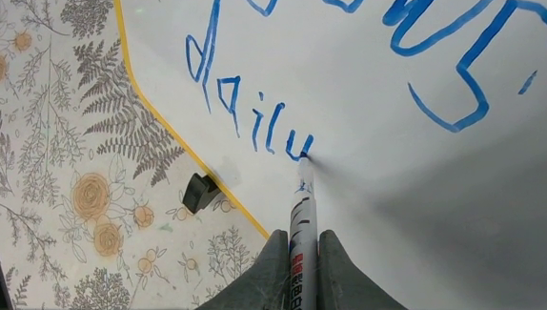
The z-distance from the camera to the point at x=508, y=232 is 0.127 meters.
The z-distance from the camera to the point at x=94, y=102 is 0.374 meters.
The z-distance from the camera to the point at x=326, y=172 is 0.187 meters.
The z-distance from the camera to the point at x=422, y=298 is 0.176 meters.
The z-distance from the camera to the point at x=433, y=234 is 0.153 meters.
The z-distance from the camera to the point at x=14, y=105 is 0.409 meters.
